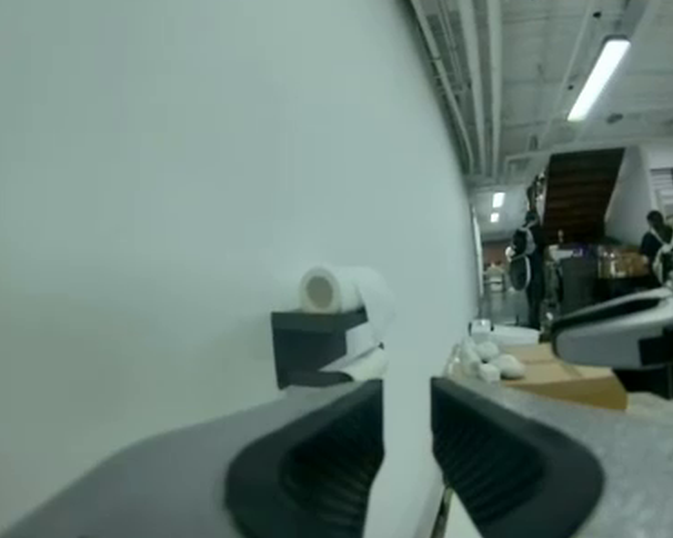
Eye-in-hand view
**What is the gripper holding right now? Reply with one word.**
Nothing

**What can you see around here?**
I can see a roll of white material on a dark holder, a pale wall, a cardboard box with white items by it, pipes and lights on the ceiling, a dark staircase and people in the background.

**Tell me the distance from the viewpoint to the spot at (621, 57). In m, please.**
0.91 m

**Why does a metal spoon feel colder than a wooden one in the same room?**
Metal conducts heat away from your hand faster than wood does, so it feels colder.

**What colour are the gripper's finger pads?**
The gripper's finger pads are black.

